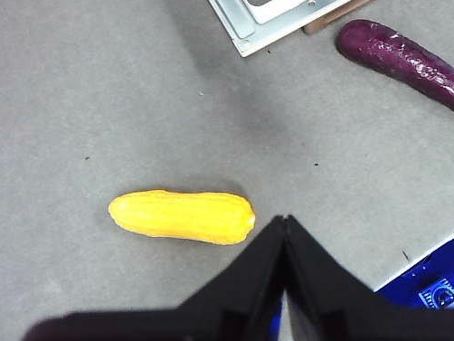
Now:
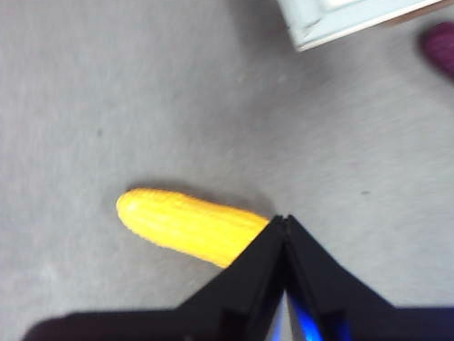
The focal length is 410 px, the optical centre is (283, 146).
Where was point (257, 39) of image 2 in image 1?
[209, 61]
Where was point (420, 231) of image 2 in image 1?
[366, 185]
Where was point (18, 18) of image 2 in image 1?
[7, 79]
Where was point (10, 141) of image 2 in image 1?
[8, 179]
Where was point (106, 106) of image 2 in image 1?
[90, 135]
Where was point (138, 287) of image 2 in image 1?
[136, 281]
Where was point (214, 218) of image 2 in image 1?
[193, 198]
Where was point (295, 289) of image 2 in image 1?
on the gripper
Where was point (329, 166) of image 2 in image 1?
[284, 149]
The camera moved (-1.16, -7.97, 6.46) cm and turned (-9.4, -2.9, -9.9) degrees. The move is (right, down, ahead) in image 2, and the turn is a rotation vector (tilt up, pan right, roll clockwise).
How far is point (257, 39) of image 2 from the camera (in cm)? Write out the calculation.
Match in image 1: (209, 61)
Lens distortion: small
Corrected for the turn = (209, 61) rotated by (9.4, 2.9, 9.9) degrees = (249, -22)
Shift in y = -22 - 39 = -61 px
Pixels from centre = -22 - 146 = -168 px
Depth = (focal length * move down - pixels from centre * move ahead) / shift = (410 * (-7.97) - (-168) * 6.46) / (-61) = (-3267.7 - (-1085.28)) / (-61) = -2182.42 / (-61) = 35.8 cm
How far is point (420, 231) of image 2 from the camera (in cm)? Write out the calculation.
Match in image 1: (366, 185)
Lens distortion: small
Corrected for the turn = (366, 185) rotated by (9.4, 2.9, 9.9) degrees = (385, 134)
Shift in y = 134 - 231 = -97 px
Pixels from centre = 134 - 146 = -12 px
Depth = (focal length * move down - pixels from centre * move ahead) / shift = (410 * (-7.97) - (-12) * 6.46) / (-97) = (-3267.7 - (-77.52)) / (-97) = -3190.18 / (-97) = 32.9 cm
